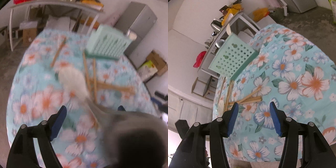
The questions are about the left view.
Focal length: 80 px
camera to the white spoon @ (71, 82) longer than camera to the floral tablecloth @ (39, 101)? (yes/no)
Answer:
yes
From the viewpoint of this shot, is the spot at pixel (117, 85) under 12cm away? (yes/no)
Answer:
no
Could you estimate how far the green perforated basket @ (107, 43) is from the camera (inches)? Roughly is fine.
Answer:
10in
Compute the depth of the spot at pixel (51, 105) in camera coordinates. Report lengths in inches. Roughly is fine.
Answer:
6in
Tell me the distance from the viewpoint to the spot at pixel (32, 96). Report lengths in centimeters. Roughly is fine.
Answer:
14cm
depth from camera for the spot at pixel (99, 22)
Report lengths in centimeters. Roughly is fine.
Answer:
163cm
